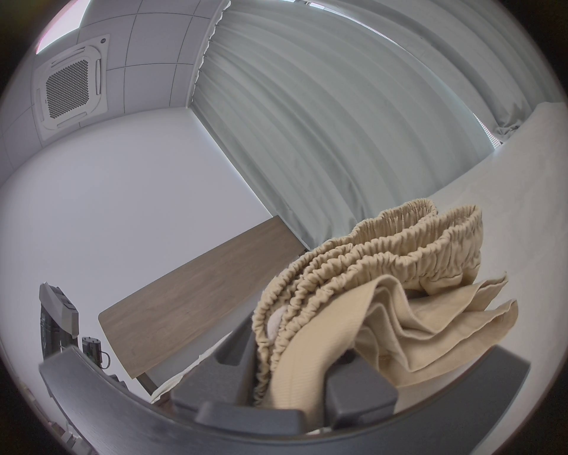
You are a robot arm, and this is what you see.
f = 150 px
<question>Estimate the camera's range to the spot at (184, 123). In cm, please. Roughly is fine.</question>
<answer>The spot at (184, 123) has a depth from the camera of 145 cm.</answer>
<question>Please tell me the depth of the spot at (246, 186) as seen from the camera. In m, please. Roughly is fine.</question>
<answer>Looking through the camera, the spot at (246, 186) is about 1.46 m away.</answer>
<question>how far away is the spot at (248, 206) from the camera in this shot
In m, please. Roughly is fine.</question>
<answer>Seen from the camera, the spot at (248, 206) lies at a depth of 1.36 m.</answer>
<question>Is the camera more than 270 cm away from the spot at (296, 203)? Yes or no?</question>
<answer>no</answer>
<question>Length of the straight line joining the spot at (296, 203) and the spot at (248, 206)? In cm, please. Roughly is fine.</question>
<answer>The estimated distance from the spot at (248, 206) to the spot at (296, 203) is 44 cm.</answer>
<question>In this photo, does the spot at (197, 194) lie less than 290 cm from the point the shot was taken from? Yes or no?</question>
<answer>yes</answer>
